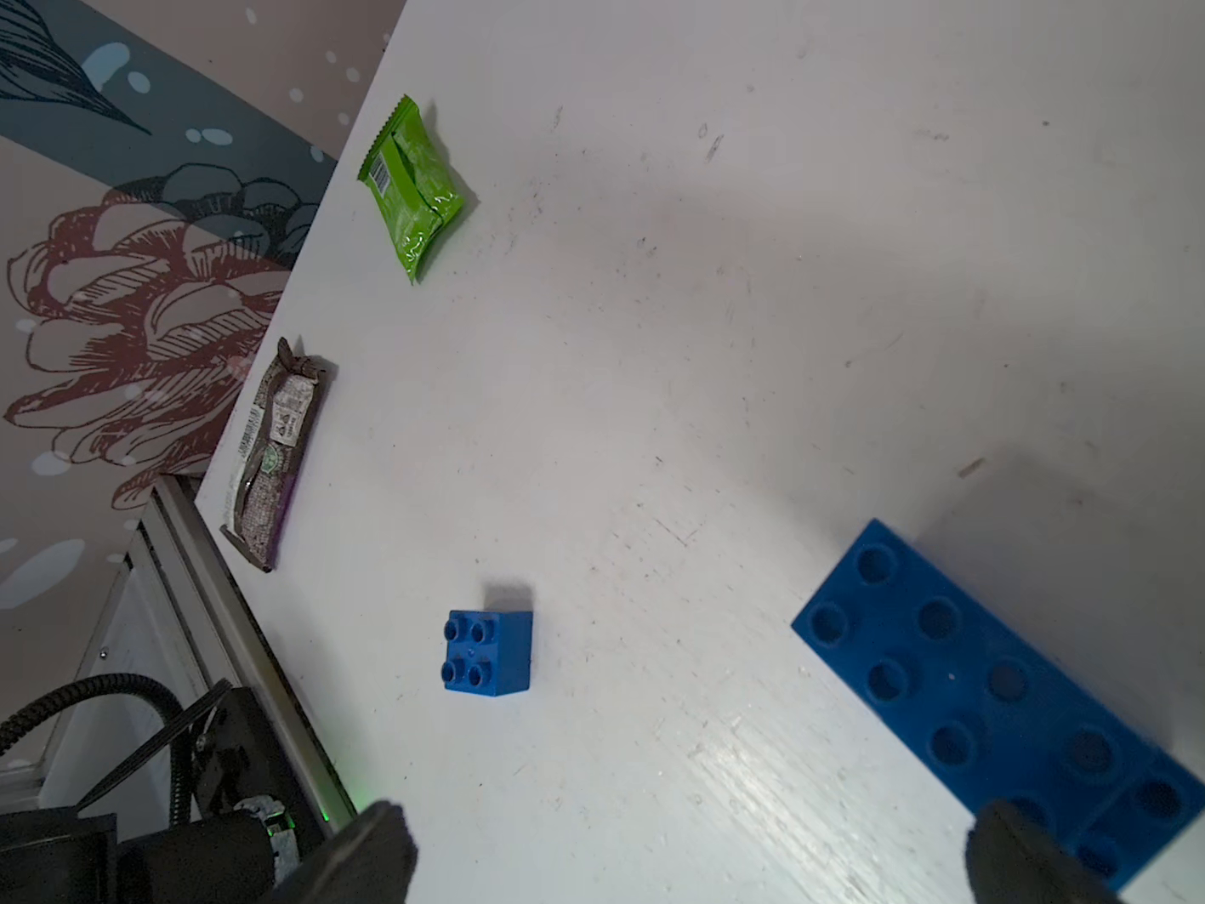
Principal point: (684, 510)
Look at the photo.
Input: Roughly where is the brown wrapper relative to the camera, in centimeters? Use x right, y down, z forward for the axes and give x, y, z.
Output: -25.1, -2.9, 34.6
